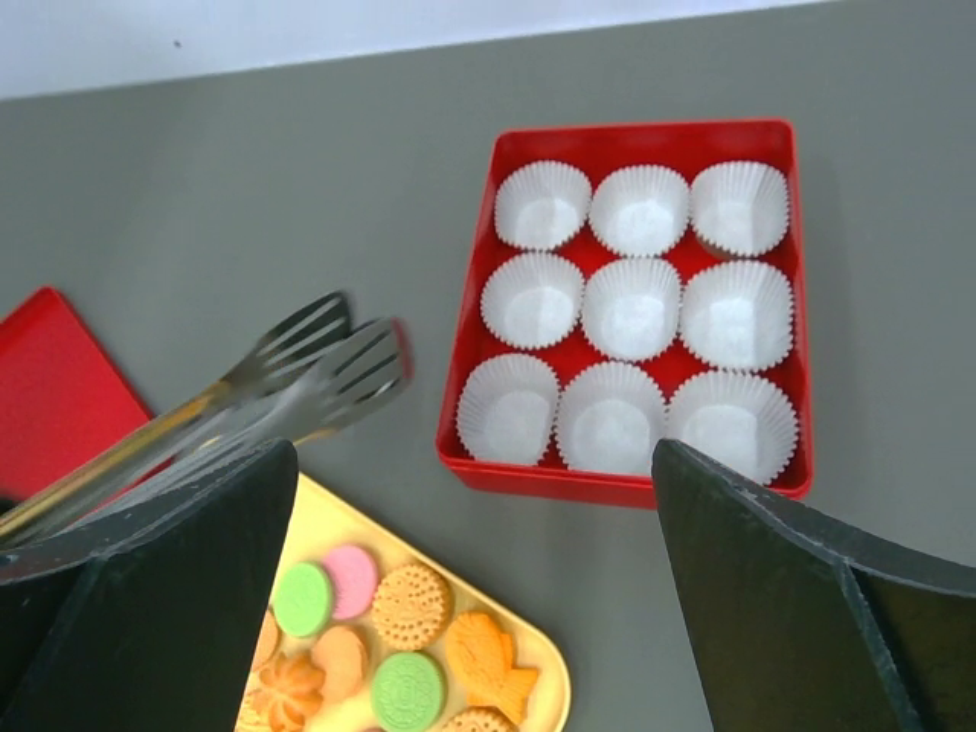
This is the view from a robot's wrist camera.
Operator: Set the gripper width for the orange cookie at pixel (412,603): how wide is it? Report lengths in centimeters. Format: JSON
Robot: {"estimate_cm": 4.8}
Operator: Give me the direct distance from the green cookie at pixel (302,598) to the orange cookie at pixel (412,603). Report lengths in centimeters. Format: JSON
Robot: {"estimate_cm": 7.2}
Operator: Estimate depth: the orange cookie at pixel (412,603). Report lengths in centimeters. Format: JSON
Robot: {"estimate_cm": 35.2}
